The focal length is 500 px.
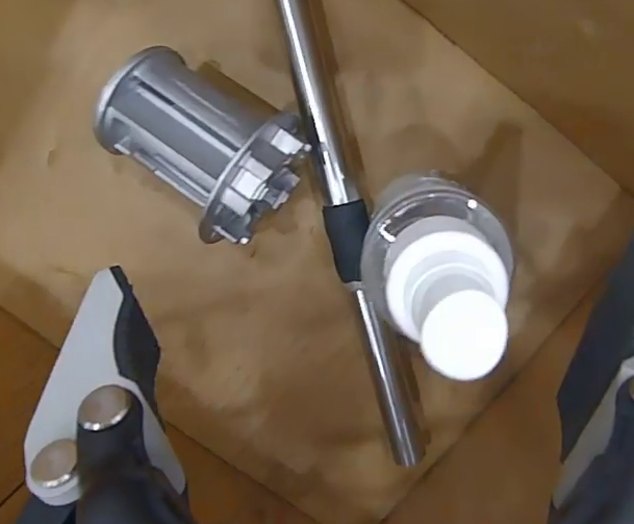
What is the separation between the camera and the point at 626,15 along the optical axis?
92 millimetres

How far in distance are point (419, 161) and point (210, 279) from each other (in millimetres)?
107

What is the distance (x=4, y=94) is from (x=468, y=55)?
0.20 m

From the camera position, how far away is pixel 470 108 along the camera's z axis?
0.667 feet

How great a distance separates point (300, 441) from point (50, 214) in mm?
154

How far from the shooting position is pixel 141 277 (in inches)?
9.57

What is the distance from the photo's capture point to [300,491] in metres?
0.26

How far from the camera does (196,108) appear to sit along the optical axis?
0.18m

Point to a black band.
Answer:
(347, 242)

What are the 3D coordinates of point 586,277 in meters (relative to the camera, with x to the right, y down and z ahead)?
(0.121, 0.010, 0.214)

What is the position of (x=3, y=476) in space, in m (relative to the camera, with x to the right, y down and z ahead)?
(-0.111, 0.077, 0.201)

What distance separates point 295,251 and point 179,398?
0.09 metres

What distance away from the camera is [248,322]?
24.1cm

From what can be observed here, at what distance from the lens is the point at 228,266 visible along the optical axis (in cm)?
23.6

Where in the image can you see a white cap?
[450, 283]

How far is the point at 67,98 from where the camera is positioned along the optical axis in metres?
0.23
